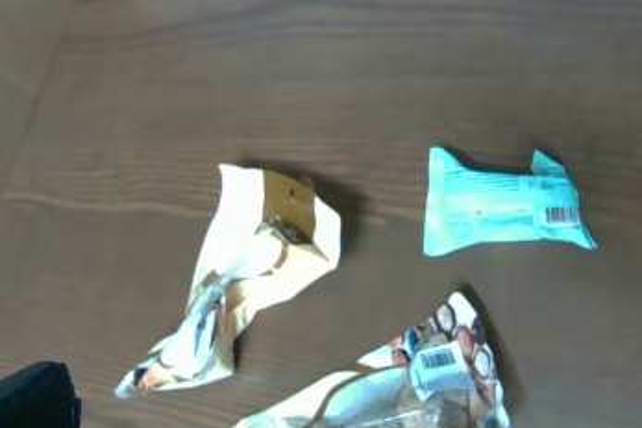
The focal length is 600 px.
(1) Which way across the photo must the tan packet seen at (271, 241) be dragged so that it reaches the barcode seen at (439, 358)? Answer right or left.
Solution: right
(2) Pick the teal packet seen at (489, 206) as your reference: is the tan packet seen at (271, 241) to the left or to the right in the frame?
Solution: left
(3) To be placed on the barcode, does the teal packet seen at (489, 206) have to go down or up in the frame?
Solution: down
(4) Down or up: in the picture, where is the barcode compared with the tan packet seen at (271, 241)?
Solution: down
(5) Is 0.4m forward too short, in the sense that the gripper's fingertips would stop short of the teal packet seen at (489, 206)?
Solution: No.
